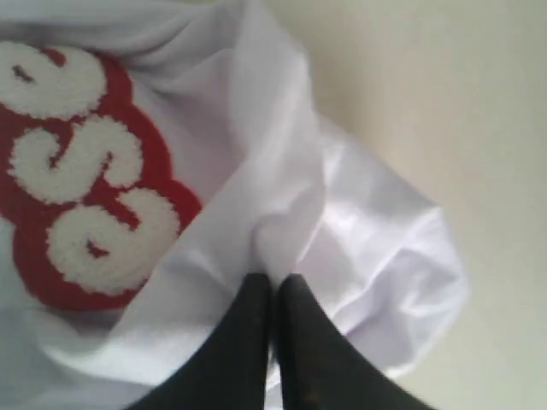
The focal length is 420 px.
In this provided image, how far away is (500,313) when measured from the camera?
303 mm

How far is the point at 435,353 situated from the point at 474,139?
0.146 metres

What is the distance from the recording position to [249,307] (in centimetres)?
9.5

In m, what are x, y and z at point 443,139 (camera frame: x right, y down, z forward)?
(0.107, -0.031, 0.265)

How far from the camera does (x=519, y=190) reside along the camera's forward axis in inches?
11.45

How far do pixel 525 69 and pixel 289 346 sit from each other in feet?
0.896

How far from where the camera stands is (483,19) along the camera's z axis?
26.1 centimetres

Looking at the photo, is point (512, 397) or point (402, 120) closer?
point (402, 120)

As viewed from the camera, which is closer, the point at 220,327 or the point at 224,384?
the point at 224,384

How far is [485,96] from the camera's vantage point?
10.64 inches

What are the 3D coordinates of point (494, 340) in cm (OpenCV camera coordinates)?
(15.9, 10.9, 30.4)

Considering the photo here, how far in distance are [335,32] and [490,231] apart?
6.66 inches

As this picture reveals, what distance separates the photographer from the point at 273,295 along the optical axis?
0.347 feet

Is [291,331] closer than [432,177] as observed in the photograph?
Yes

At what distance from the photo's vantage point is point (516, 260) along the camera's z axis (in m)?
0.299

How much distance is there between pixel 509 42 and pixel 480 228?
12.1 centimetres

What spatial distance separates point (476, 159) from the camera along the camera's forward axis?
0.275 meters

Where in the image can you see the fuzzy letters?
(86, 179)
